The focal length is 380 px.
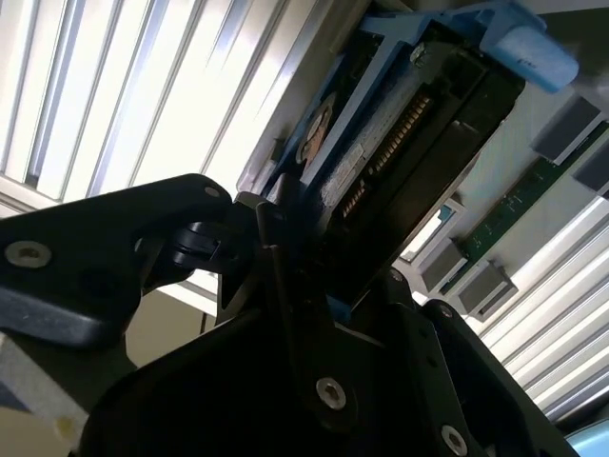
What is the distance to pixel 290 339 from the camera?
0.240 ft

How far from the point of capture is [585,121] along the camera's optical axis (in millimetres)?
208

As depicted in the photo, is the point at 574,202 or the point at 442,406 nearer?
the point at 442,406

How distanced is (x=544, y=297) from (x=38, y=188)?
0.385 m

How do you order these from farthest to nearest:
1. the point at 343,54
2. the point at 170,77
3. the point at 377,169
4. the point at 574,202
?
the point at 574,202
the point at 170,77
the point at 343,54
the point at 377,169

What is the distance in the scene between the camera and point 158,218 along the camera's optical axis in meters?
0.089

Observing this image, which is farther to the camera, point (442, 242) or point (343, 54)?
point (442, 242)

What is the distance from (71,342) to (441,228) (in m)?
0.223

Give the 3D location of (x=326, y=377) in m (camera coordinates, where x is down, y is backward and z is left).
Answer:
(0.027, -0.069, -0.004)

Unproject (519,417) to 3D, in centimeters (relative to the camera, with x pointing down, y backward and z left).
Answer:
(4.2, -8.3, -4.8)

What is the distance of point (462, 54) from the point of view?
8.8 centimetres

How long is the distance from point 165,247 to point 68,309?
4.3cm

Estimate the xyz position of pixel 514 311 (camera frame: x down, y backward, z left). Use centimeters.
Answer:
(6.7, -29.9, -16.8)

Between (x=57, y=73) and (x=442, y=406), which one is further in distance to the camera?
(x=57, y=73)

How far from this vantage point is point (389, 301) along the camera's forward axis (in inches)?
4.28

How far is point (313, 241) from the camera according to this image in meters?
0.116

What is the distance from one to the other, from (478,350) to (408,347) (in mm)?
27

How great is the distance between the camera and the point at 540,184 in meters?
0.226

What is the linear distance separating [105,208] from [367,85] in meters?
0.089

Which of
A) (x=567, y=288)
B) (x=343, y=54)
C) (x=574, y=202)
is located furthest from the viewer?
(x=567, y=288)

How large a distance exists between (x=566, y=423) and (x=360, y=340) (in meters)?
0.394

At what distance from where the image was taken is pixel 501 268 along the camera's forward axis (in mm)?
270

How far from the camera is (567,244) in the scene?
26.8 centimetres
